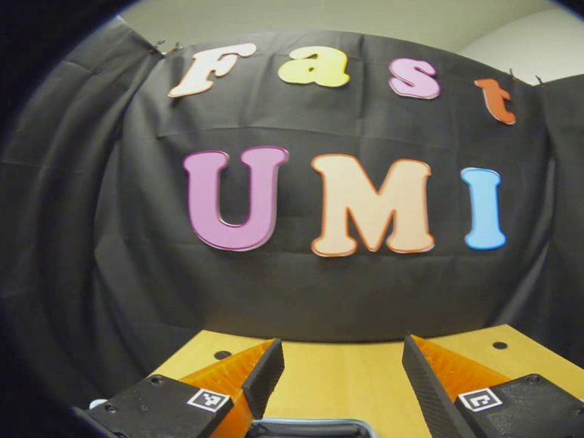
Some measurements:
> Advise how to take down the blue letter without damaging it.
Hold its edges and peel gently.
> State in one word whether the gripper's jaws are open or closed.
Open
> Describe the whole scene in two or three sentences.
A black cloth hangs as a backdrop, with large colourful letters on it spelling "Fast UMI". In front of it is a light wood-coloured tabletop, with a gripper's black and orange fingers reaching in from the bottom. The rim of a silvery object shows at the bottom edge.
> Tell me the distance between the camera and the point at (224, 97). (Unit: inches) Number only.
25.2
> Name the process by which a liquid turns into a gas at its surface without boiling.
Evaporation
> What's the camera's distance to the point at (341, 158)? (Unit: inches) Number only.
23.6
